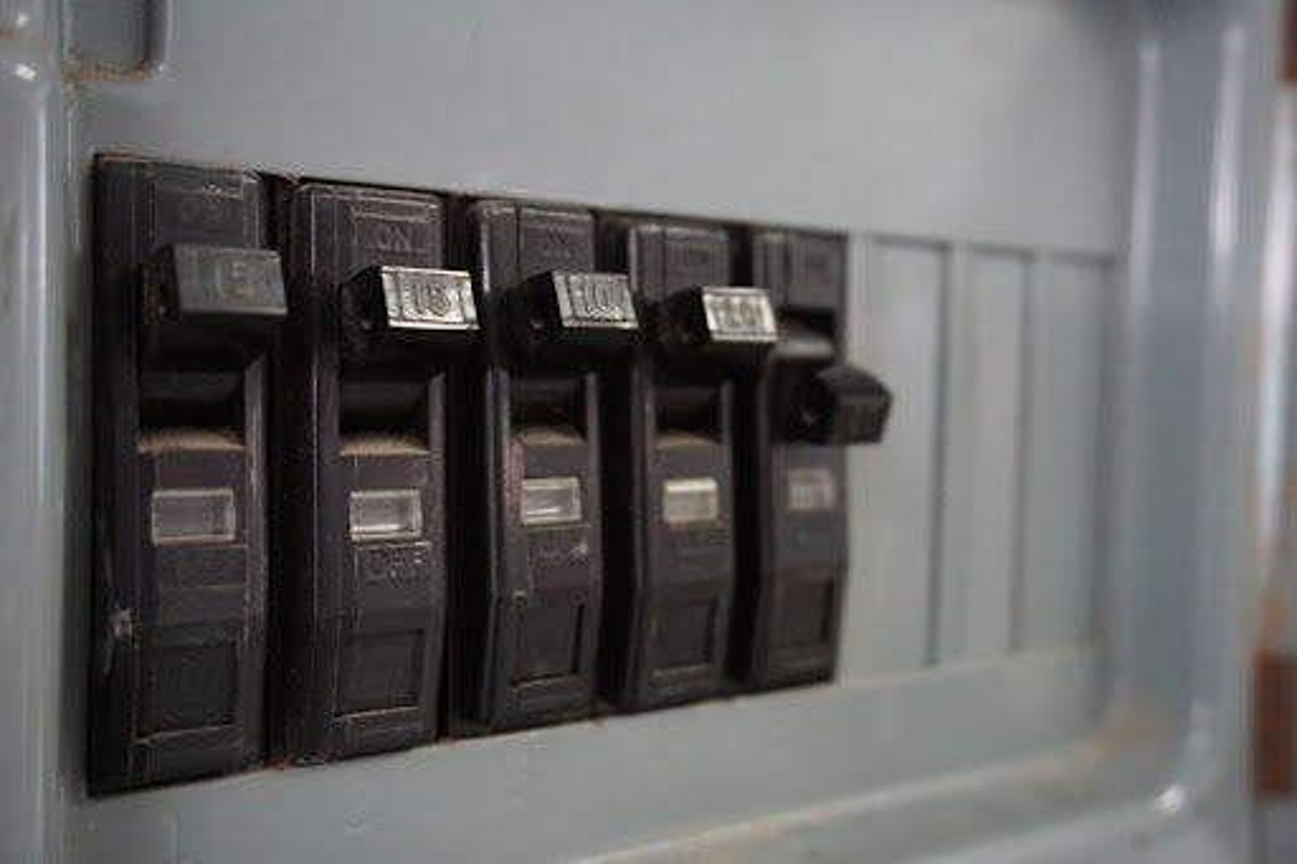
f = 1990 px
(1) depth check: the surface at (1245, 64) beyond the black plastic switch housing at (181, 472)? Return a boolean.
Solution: True
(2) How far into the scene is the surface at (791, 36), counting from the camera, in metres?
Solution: 0.235 metres
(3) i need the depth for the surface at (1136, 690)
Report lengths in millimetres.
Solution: 284 millimetres
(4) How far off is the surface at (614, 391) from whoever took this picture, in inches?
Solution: 8.7 inches
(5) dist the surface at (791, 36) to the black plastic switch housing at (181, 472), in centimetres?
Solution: 9.1 centimetres
